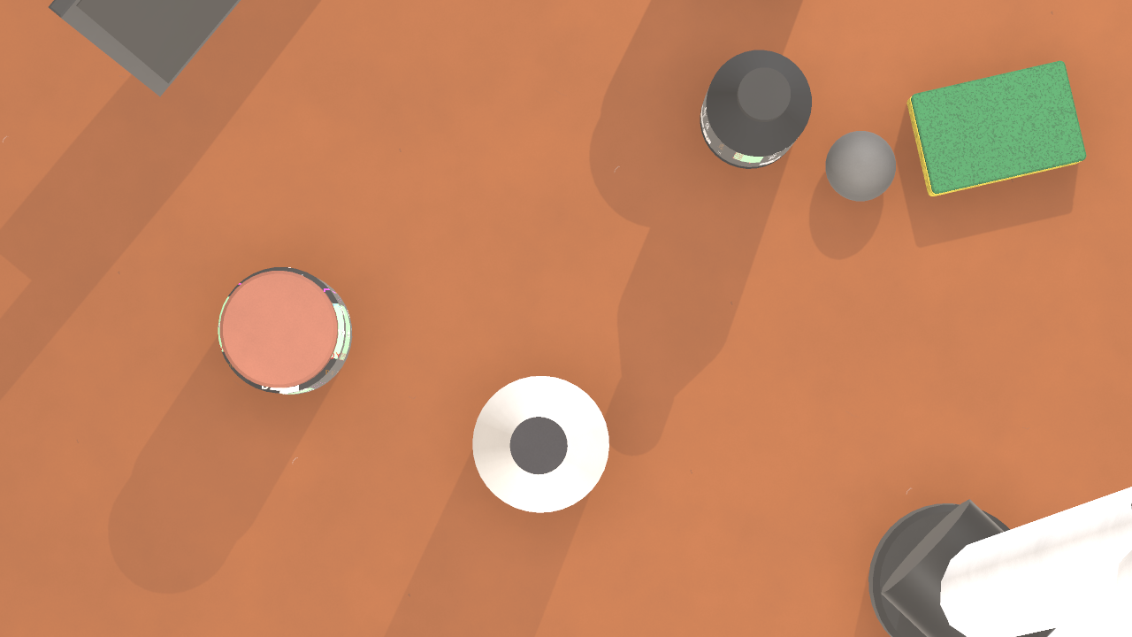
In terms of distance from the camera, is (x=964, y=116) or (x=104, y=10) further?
(x=964, y=116)

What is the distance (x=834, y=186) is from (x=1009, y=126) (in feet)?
0.37

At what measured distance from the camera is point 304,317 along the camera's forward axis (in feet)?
6.14

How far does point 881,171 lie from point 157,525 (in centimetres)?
49.1

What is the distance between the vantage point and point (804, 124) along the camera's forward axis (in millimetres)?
1860

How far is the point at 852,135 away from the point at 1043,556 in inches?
17.31

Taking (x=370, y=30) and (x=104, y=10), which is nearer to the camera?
(x=104, y=10)

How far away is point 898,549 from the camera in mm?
1926

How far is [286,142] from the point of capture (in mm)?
1970

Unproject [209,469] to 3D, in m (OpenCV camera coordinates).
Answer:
(-0.219, 0.092, 1.963)

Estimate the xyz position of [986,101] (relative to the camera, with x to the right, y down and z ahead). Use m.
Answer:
(0.255, -0.132, 1.940)

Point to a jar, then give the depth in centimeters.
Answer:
(285, 331), 187.2 centimeters

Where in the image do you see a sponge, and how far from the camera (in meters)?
[996,128], 1.940 meters

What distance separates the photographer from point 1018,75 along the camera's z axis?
1.94m

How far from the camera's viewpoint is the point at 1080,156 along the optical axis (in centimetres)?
193.9

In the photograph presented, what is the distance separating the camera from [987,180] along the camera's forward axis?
1.94m

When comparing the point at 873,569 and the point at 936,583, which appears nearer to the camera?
the point at 936,583

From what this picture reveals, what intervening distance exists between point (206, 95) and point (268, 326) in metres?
0.18

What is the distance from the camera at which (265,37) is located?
1972mm
